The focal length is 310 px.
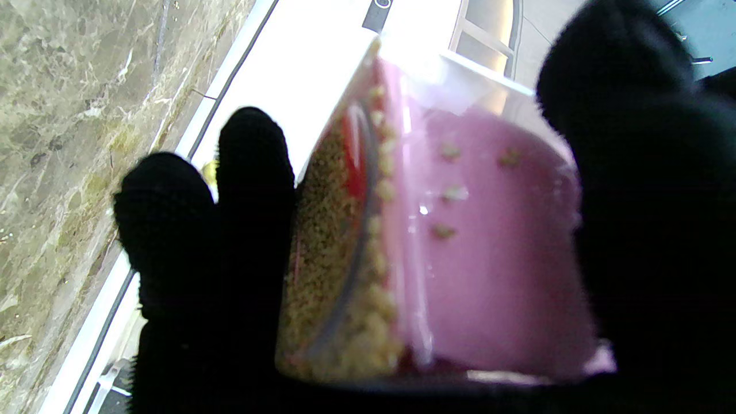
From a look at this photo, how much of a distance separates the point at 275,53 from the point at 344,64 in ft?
0.399

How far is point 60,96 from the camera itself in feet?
0.722

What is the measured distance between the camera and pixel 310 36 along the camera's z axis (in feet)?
1.834

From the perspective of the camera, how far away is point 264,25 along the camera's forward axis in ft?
1.845

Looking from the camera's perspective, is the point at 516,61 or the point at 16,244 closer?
the point at 16,244

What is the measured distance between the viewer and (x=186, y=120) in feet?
1.552

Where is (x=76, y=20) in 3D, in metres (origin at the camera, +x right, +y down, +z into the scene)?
(-0.189, -0.125, 0.207)

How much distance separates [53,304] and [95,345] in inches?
4.30

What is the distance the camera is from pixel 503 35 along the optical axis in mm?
655

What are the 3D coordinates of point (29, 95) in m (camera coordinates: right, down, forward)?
(-0.207, -0.069, 0.194)

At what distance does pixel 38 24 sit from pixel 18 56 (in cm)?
2.3

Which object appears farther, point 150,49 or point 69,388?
point 69,388

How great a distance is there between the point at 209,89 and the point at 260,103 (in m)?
0.087

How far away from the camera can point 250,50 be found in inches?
21.48

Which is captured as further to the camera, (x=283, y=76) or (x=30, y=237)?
(x=283, y=76)

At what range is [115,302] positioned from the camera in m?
0.401

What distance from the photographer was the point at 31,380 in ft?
1.030

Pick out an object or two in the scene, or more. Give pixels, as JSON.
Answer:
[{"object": "pink container", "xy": [489, 259]}]
